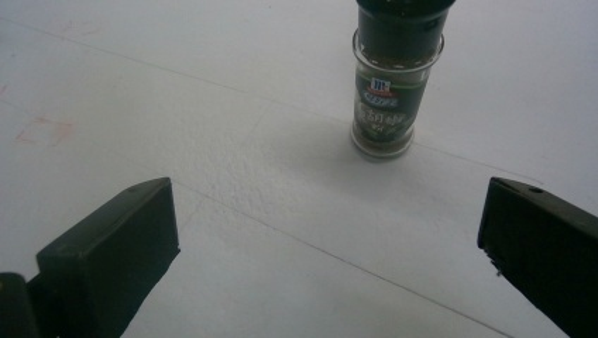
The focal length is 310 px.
- the surface at <239, 320> depth value: 6 inches
- the surface at <594, 210> or the surface at <134, 41> in front: the surface at <594, 210>
- viewer distance to the surface at <466, 20>: 11 inches
- farther target (the surface at <100, 223>, the surface at <227, 280>): the surface at <227, 280>
- 3D distance between the surface at <466, 20> and the surface at <594, 210>: 7 inches
- camera depth of the surface at <209, 292>: 7 inches
- spatial distance the surface at <239, 320> to the surface at <100, 223>: 5 inches
